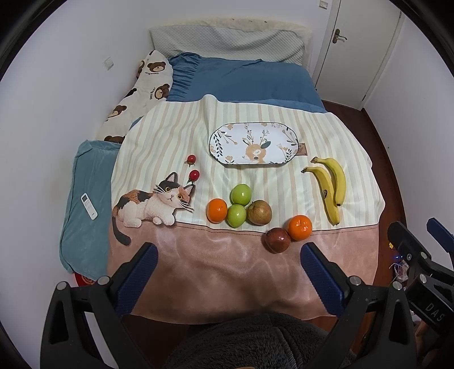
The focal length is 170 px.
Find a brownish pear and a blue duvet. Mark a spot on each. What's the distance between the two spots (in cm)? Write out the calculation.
Brownish pear: at (259, 212), depth ≈ 35.9 cm
Blue duvet: at (241, 79), depth ≈ 108.4 cm
Gap in the image plane ≈ 86.4 cm
Depth gap = 108.4 − 35.9 = 72.5 cm
Distance = √(gap in the image plane² + depth gap²) = √(86.4² + 72.5²) = 112.8 cm
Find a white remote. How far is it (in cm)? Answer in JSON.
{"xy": [89, 206], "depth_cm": 62.8}
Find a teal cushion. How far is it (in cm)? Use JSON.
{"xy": [85, 227], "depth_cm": 59.4}
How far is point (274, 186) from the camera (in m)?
0.400
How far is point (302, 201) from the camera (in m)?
0.367
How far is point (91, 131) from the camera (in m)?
0.775
